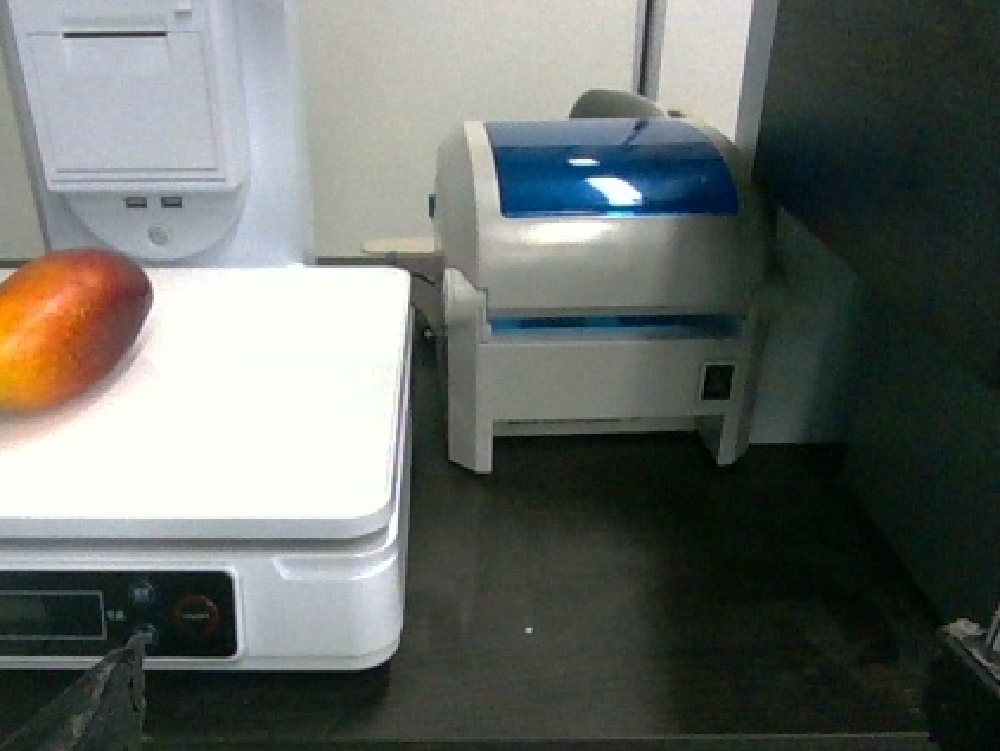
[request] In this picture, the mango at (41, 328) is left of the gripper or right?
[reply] left
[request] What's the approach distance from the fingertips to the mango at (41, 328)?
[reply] about 303 mm
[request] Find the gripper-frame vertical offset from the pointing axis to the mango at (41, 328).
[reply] down by 87 mm
